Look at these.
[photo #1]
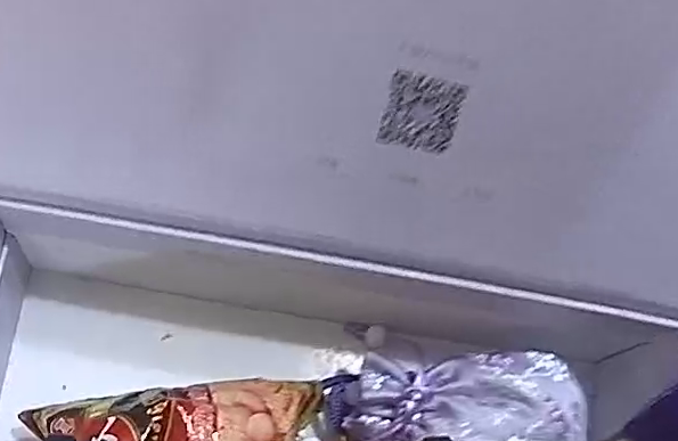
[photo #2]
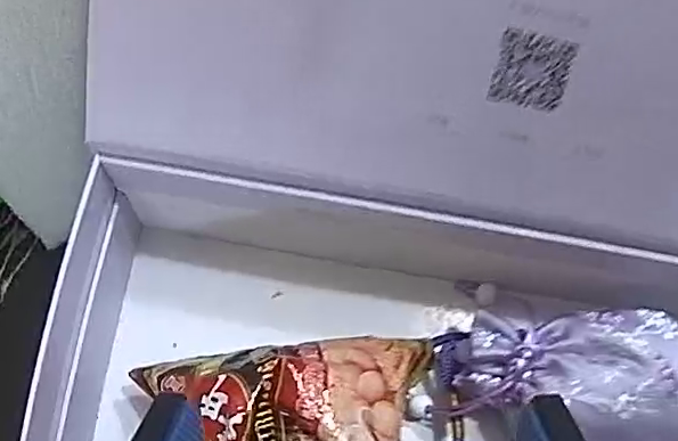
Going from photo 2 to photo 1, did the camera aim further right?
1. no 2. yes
2
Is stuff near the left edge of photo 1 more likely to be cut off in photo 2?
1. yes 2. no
2
